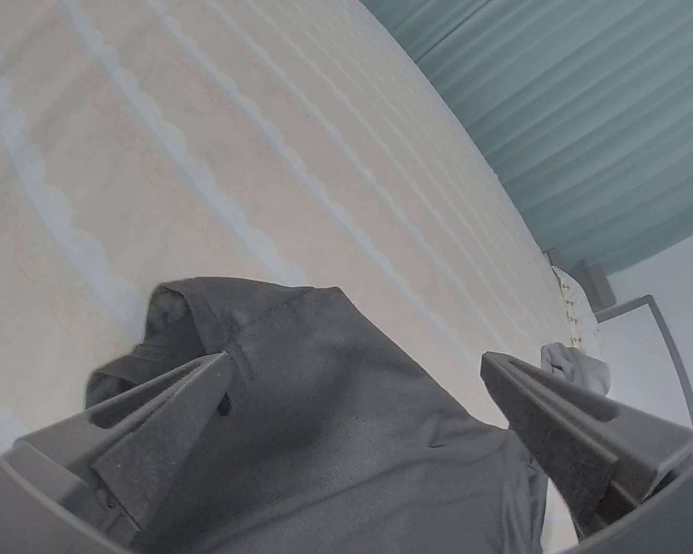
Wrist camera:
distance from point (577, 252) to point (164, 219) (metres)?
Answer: Estimated: 1.972m.
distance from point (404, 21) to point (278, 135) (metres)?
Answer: Estimated: 1.316m.
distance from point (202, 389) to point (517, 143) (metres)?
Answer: Estimated: 1.512m.
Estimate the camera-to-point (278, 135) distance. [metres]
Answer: The camera is 0.197m from point (278, 135).
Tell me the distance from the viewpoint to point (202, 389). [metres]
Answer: 0.084m.
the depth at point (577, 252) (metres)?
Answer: 1.371m or so.
